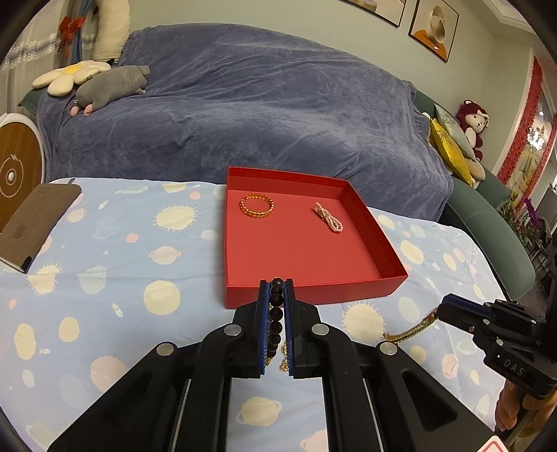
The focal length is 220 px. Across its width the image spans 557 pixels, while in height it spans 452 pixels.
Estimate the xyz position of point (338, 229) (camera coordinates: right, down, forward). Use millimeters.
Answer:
(102, 6, 367)

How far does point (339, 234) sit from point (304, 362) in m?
0.325

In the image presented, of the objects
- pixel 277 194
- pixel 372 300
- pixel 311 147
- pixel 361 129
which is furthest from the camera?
pixel 361 129

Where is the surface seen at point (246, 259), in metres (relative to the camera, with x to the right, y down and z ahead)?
(-0.043, 0.045, 0.289)

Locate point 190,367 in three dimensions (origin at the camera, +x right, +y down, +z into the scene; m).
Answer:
(-0.032, 0.051, 0.063)

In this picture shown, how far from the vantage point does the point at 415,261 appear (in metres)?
0.365

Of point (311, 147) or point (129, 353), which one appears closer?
point (129, 353)

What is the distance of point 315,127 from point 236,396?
91.8 cm

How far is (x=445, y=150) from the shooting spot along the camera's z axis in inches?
41.09

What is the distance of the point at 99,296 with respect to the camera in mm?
185

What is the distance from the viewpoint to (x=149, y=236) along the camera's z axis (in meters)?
0.273

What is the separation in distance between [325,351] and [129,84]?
4.132 feet

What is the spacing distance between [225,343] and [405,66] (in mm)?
2009

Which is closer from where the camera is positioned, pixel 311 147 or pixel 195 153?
pixel 195 153

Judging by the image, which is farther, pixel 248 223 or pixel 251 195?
pixel 251 195

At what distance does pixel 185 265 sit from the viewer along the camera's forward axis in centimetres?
25.6

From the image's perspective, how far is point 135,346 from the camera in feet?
0.538

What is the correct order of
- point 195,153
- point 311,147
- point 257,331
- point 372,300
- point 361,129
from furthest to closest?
point 361,129
point 311,147
point 195,153
point 372,300
point 257,331

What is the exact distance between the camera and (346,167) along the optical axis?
845 mm

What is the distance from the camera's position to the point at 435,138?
114.7cm

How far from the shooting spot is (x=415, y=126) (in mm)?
1182

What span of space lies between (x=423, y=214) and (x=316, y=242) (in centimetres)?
97.1

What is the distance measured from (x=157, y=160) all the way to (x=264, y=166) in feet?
1.365
